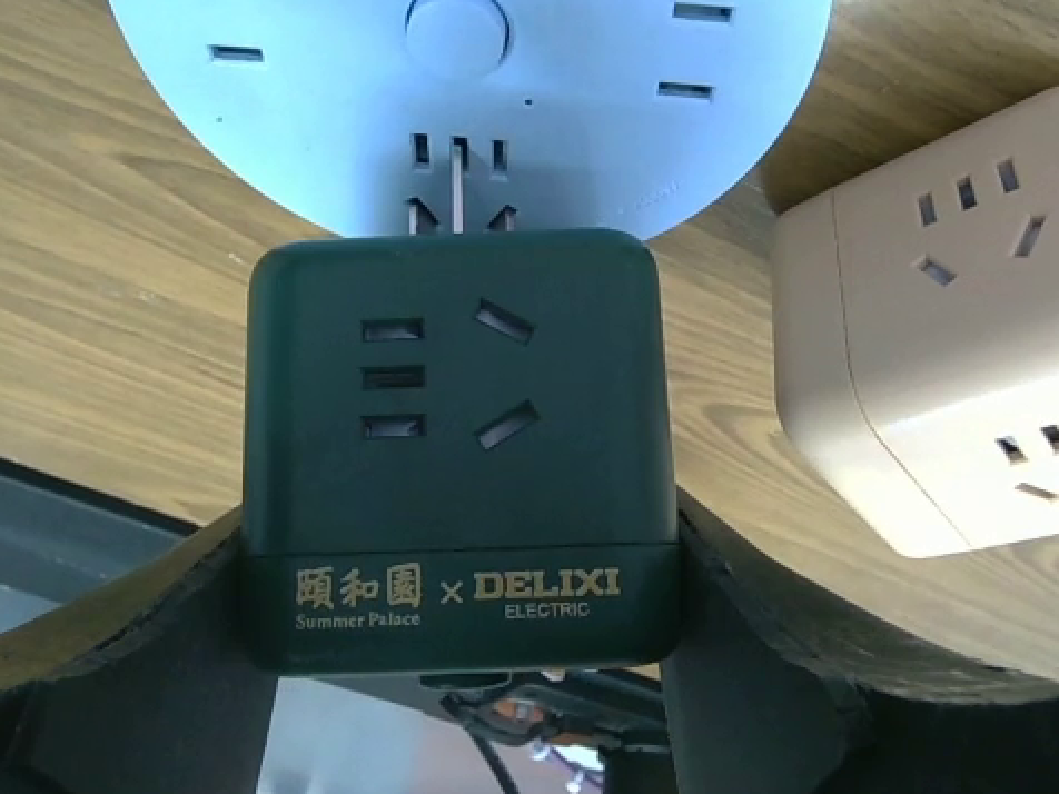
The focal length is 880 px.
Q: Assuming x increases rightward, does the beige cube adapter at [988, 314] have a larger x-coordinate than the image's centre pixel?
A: yes
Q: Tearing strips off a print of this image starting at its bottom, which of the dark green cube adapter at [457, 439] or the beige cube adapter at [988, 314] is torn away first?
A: the dark green cube adapter
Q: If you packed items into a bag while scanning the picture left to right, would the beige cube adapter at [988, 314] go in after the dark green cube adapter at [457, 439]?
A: yes
